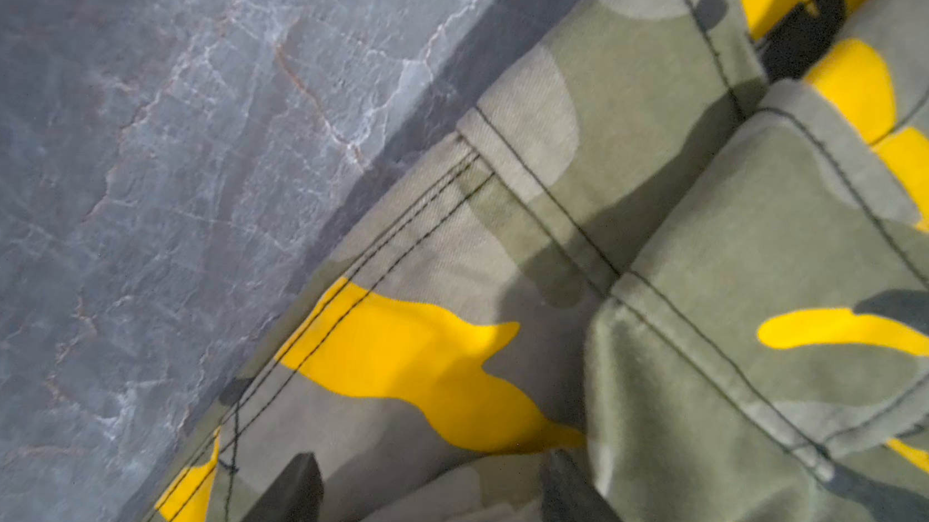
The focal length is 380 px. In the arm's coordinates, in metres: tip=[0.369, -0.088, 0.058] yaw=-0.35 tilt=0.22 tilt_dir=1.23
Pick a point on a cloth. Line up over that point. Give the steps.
Cloth: at (748, 390)
Where the gripper would land: (418, 389)
Gap right in the image: about 0.087 m
Gap up in the image: about 0.017 m
Image right, in the arm's axes = (cos(yaw), sin(yaw)) = (cos(-0.35), sin(-0.35)) = (0.939, -0.343)
Image up, in the arm's axes = (-sin(yaw), cos(yaw)) = (0.343, 0.939)
Move = gap right * image right + gap up * image up = 0.087 * (0.939, -0.343) + 0.017 * (0.343, 0.939) = (0.088, -0.014) m
New position = tip + move = (0.369, -0.088) + (0.088, -0.014) = (0.457, -0.102) m
Length of the move = sqrt(0.088^2 + (-0.014)^2) = 0.089 m
Lined up already (within 0.02 m)? 0.089 >= 0.02, so no
